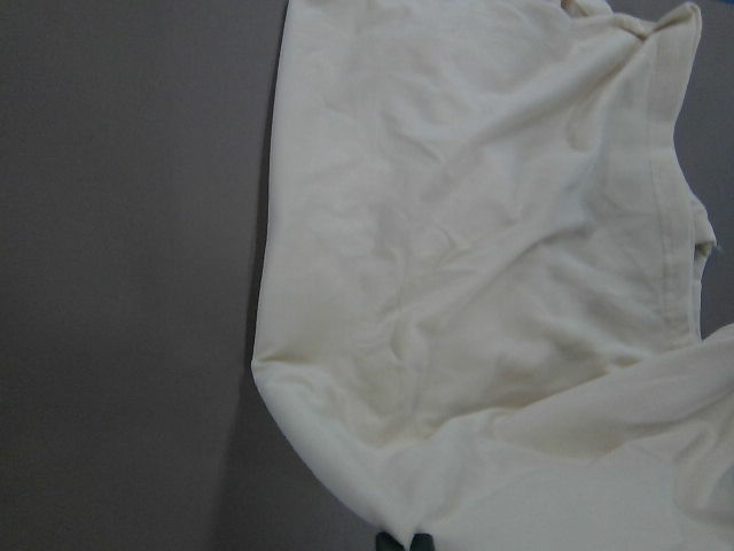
Would you say pixel [674, 290] lies more than 0.2 m from where the camera is?
a: Yes b: No
a
Give me the direct distance from pixel [158, 293] to pixel [387, 249].
a: 0.022 m b: 0.120 m c: 0.039 m d: 0.069 m
b
How far away does pixel [158, 293] sit from the point where this was shot?
a: 0.271 m b: 0.165 m
a
